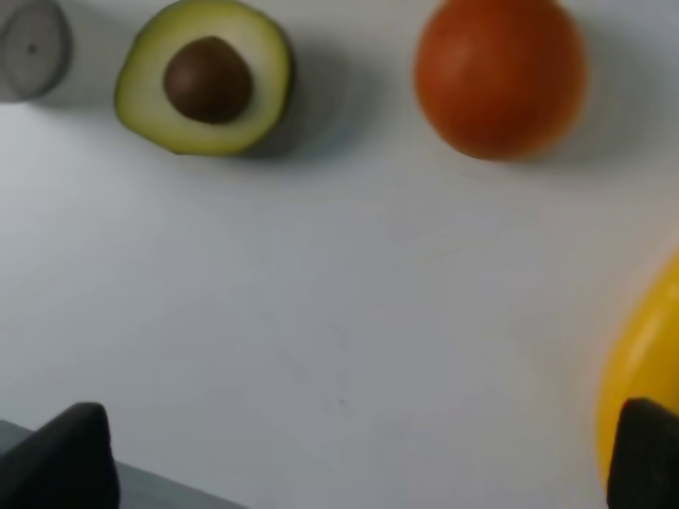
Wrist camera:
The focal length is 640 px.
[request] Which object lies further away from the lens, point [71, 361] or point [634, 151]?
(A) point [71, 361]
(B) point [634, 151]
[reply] A
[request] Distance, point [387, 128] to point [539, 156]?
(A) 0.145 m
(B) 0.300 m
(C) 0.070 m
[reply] C
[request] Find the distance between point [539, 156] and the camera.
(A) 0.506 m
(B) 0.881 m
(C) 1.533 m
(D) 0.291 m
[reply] D
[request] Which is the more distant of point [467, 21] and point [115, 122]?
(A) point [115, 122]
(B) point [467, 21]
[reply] A
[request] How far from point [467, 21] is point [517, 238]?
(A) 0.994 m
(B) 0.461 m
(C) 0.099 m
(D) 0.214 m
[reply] C
